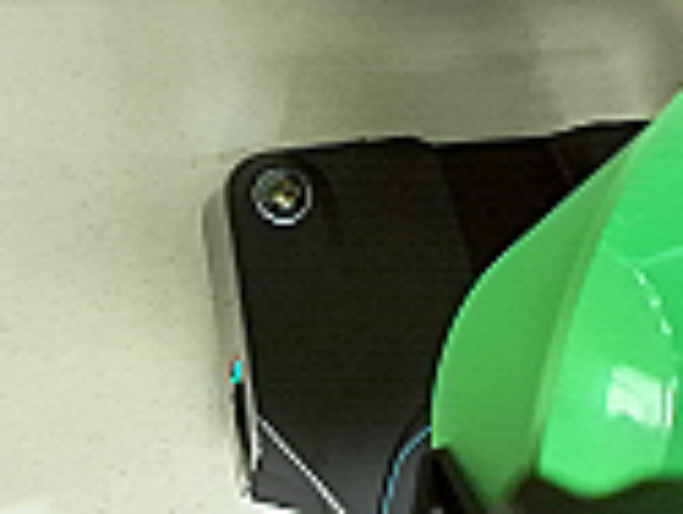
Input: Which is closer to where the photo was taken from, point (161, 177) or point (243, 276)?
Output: Point (243, 276)
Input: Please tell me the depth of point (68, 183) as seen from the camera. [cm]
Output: 75.3 cm
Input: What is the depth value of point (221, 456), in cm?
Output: 69.2 cm
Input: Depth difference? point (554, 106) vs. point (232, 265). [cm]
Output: 49.7 cm
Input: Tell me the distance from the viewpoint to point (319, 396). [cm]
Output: 42.1 cm
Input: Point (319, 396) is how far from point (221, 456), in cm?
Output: 34.6 cm
